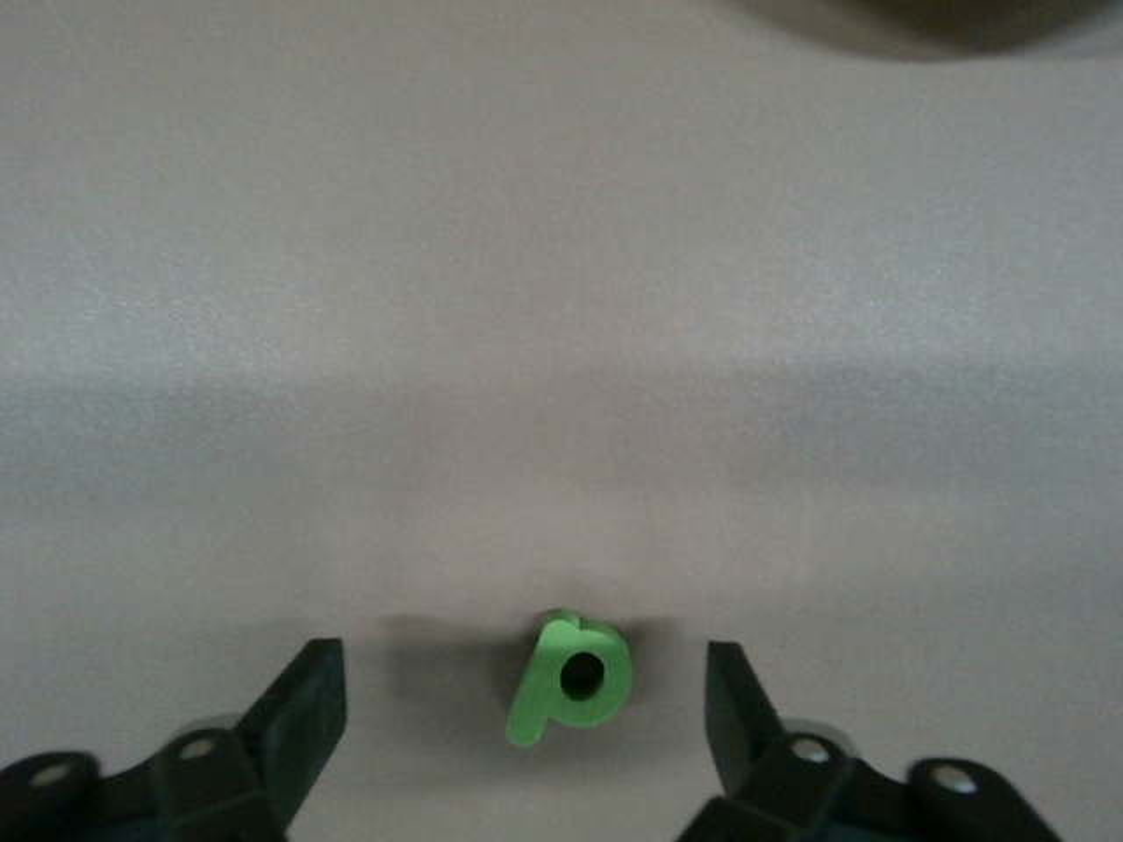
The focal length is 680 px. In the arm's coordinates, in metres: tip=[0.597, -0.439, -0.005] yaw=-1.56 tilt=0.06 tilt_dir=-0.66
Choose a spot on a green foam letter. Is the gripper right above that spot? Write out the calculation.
Green foam letter: pixel (574, 685)
Where the gripper would land: (524, 685)
Gap right in the picture ≈ 0.012 m
Gap up in the picture ≈ 0.001 m
Picture right, in the arm's axes = (cos(yaw), sin(yaw)) = (cos(-1.56), sin(-1.56)) = (0.011, -1.000)
Picture up, in the arm's axes = (-sin(yaw), cos(yaw)) = (1.000, 0.011)
Move = gap right × picture right + gap up × picture up = 0.012 × (0.011, -1.000) + 0.001 × (1.000, 0.011) = (0.001, -0.012) m
Goal = tip + move = (0.597, -0.439) + (0.001, -0.012) = (0.598, -0.451) m
Length of the move = √(0.001² + (-0.012)²) = 0.012 m
Lined up (within 0.02 m)? 0.012 < 0.02, so yes
